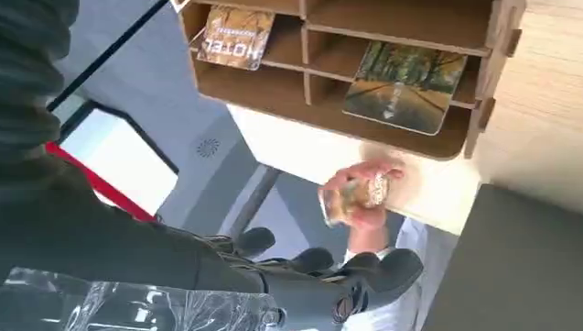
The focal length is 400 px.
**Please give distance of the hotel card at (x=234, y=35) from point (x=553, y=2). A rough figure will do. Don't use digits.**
Eight inches.

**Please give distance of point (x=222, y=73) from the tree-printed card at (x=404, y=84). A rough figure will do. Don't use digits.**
Five inches.

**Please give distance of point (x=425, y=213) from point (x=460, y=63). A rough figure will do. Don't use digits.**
Sixteen inches.

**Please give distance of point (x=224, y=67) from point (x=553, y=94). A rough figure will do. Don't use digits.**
Ten inches.

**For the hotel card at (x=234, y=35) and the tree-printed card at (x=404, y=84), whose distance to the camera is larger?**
The hotel card.

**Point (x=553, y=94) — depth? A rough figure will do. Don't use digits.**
Eleven inches.

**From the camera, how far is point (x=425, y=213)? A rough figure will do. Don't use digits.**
Twenty-two inches.

